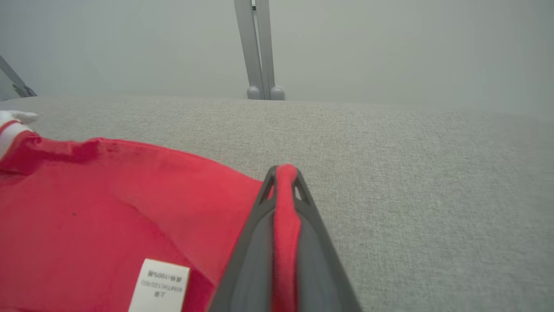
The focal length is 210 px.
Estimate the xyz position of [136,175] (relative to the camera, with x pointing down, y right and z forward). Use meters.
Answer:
(0.018, -0.127, 0.191)

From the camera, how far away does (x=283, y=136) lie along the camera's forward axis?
0.23 metres

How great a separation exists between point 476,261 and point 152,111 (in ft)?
1.20

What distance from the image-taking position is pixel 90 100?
1.118 ft

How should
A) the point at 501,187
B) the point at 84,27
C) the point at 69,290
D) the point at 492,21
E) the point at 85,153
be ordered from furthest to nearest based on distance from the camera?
the point at 84,27
the point at 492,21
the point at 85,153
the point at 501,187
the point at 69,290

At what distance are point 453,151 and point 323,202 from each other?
146 mm

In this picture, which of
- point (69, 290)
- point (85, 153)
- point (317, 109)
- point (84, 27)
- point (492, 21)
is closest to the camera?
point (69, 290)

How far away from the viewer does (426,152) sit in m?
0.21

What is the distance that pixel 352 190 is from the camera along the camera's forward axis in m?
0.18

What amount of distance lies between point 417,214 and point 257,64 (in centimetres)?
51.1

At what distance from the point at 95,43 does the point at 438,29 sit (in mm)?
878

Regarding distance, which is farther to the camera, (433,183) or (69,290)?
(433,183)

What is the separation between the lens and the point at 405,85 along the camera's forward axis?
0.51 meters

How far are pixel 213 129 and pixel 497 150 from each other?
0.30 meters

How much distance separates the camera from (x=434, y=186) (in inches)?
6.96

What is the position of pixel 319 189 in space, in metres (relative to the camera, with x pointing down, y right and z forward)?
(0.029, 0.035, 0.179)

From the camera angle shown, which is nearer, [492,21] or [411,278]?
[411,278]

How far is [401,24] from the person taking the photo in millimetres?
429

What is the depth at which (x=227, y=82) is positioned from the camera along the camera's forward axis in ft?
2.00

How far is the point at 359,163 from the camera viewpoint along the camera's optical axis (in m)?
0.20

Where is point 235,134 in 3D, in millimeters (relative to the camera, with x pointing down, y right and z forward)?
(-24, -47, 243)

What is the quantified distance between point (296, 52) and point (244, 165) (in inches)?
16.19
